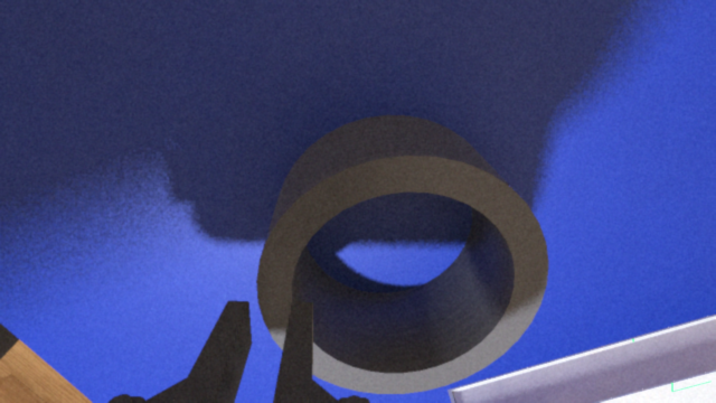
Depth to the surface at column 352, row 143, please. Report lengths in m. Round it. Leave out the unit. 0.14
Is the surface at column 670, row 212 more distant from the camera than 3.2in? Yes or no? yes
